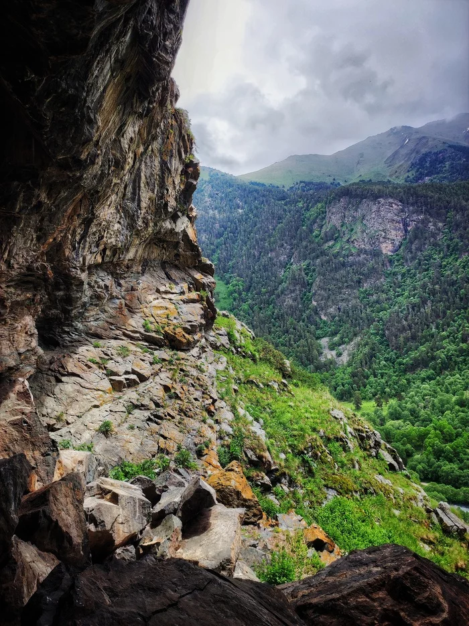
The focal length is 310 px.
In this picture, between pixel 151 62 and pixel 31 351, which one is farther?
pixel 31 351

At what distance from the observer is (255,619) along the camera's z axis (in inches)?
187

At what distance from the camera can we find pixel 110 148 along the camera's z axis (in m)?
11.0

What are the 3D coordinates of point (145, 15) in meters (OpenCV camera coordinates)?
(-2.30, -7.65, 7.86)

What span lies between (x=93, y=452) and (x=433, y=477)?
6539 cm

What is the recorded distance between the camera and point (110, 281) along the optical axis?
17.8 metres

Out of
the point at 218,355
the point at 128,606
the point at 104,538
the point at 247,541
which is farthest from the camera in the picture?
the point at 218,355

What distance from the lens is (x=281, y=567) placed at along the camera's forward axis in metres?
9.75

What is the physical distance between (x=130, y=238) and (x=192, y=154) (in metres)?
9.42

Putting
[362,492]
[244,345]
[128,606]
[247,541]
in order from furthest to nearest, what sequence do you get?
[244,345] > [362,492] > [247,541] > [128,606]

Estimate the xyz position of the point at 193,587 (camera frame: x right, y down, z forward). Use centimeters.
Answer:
(-70, 467, 520)

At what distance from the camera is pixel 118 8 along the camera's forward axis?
570cm

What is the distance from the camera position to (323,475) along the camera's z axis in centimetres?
1784

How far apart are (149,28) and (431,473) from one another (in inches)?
2805

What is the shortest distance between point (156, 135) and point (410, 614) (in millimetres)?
19691

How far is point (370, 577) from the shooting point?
571 cm

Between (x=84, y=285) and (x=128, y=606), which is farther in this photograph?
(x=84, y=285)

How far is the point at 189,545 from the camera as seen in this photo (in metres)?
8.30

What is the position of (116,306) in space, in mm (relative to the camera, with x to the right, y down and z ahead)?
(-6997, -396, 18109)

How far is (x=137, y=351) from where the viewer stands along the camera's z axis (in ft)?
55.9

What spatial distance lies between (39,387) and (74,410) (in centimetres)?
175

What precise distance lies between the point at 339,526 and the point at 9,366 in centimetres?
1579

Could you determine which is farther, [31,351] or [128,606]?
[31,351]
